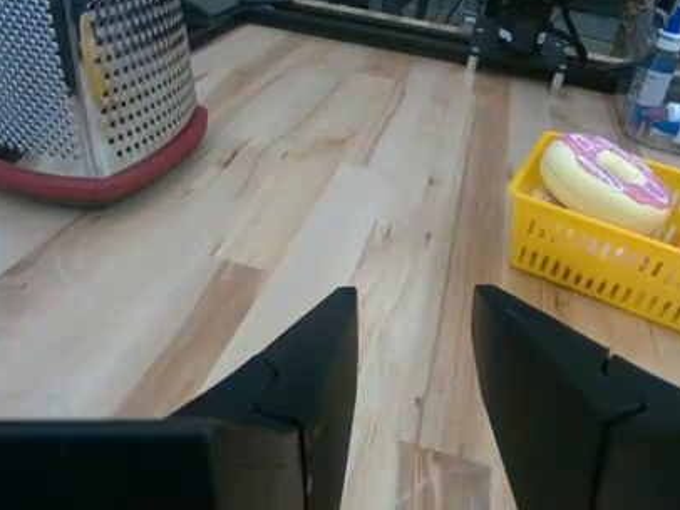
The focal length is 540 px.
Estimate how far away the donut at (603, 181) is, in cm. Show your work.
True size ≈ 8.1 cm
Opposite edges: (543, 154), (671, 209)
Size in the image = sqrt((671 - 543)^2 + (209 - 154)^2) = 139 px
Distance = focal length * true size / size in the image = 540 * 8.1 / 139 = 31.5 cm
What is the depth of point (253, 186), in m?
0.39
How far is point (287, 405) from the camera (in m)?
0.06
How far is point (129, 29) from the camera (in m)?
0.32
